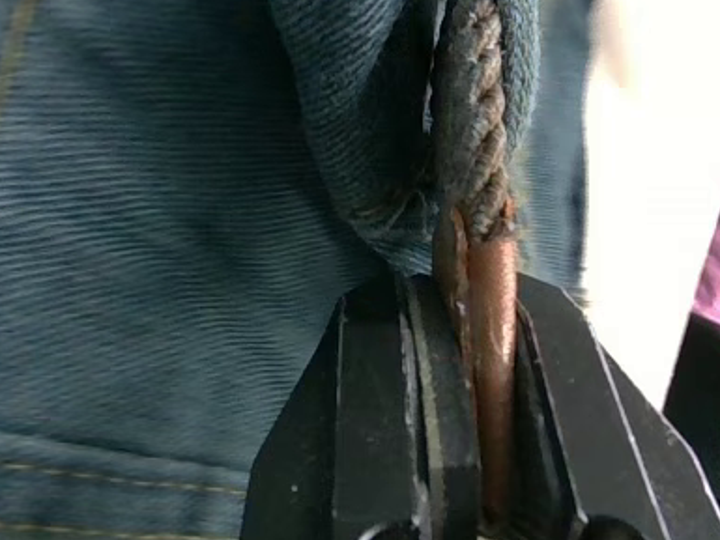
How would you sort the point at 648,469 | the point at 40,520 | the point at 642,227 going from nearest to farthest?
the point at 648,469 → the point at 40,520 → the point at 642,227

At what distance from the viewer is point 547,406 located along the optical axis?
6.3cm

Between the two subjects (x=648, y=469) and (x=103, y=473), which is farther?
(x=103, y=473)

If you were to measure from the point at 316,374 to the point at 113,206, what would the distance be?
36mm

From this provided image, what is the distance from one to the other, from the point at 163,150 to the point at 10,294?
0.94 inches

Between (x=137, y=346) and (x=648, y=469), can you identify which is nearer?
(x=648, y=469)

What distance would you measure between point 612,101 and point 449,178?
0.595 ft

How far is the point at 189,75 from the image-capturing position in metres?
0.092

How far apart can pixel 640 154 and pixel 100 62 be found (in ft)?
0.687

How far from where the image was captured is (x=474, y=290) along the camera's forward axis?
70 millimetres

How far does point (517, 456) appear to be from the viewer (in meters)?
0.067

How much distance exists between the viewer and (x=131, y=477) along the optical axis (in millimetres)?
96

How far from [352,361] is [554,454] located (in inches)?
0.75

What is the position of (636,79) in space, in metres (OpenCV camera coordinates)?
(0.095, -0.065, 0.246)

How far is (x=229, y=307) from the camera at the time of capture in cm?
10.2

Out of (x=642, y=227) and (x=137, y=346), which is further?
(x=642, y=227)

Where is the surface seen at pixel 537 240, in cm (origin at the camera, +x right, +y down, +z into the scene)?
(4.8, -0.8, 19.7)

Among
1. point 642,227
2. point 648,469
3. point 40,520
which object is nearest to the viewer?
point 648,469

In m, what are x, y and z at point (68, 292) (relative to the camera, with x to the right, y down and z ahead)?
(-0.033, 0.003, 0.086)

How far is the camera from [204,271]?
99mm

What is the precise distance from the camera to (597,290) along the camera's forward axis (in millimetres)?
227

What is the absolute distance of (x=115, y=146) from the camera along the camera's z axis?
8.7 cm

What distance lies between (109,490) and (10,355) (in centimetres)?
2.3
